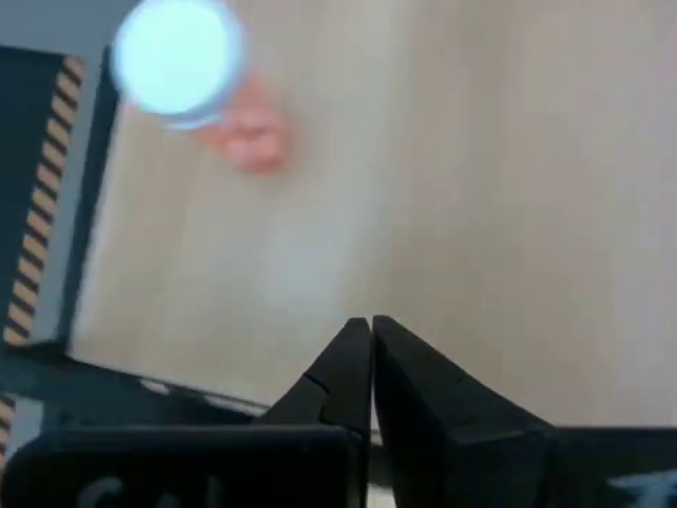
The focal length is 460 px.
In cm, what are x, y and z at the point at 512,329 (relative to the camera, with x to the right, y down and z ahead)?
(5.3, 2.3, 14.1)

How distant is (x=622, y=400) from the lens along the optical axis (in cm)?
13.6

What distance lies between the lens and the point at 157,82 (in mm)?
92

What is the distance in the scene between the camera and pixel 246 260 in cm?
15.1

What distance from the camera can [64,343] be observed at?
15.6cm

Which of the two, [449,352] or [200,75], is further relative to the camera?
[449,352]

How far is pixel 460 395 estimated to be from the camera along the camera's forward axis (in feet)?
0.221

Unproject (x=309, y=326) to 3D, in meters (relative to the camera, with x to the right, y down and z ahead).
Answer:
(-0.010, 0.023, 0.147)

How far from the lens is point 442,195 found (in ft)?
0.477

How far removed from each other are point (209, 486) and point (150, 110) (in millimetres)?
79

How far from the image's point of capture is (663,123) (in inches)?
5.50

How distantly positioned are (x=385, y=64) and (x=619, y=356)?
0.379 ft

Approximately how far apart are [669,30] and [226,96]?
13.7 centimetres

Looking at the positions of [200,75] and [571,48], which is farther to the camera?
[571,48]

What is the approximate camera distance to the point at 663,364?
0.445 feet

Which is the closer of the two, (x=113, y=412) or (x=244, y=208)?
(x=113, y=412)

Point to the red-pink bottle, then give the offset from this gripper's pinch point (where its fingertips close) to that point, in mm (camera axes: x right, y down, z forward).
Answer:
[178, 58], offset (-39, -60, -18)

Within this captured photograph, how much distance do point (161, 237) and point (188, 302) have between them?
2.4cm
